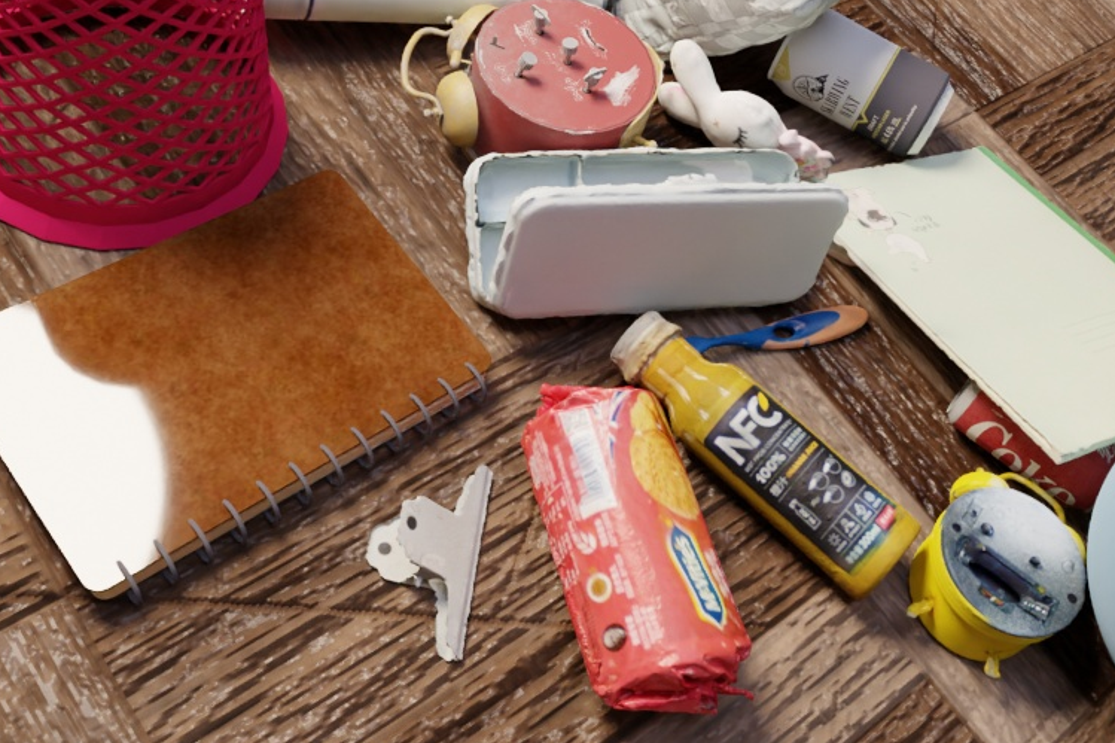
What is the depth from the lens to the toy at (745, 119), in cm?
86.4
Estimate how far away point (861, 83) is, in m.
0.891
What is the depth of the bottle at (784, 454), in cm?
73.5
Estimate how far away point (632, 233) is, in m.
0.708
